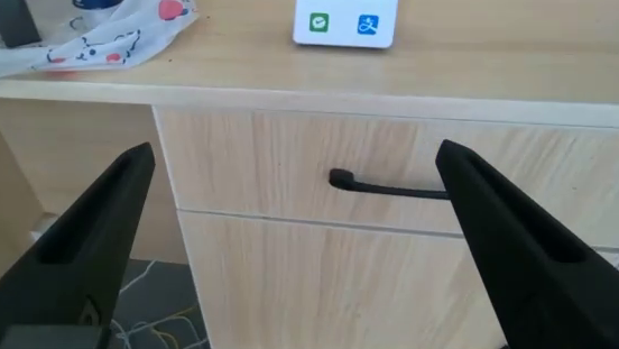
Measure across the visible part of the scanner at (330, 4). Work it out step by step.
Actual size ≈ 9.4 cm
Edge pixels: (295, 2), (397, 8)
Size in the image = √((397 - 295)² + (8 - 2)²) = 102 px
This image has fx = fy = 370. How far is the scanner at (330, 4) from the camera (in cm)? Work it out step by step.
Distance from the camera = focal length · actual size / size in the image = 370 · 9.4 / 102 = 34.1 cm
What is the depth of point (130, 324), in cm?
113.2
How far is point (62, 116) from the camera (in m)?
0.940
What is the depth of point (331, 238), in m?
0.418
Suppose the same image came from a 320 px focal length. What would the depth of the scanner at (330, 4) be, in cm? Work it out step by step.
Distance from the camera = focal length · actual size / size in the image = 320 · 9.4 / 102 = 29.5 cm
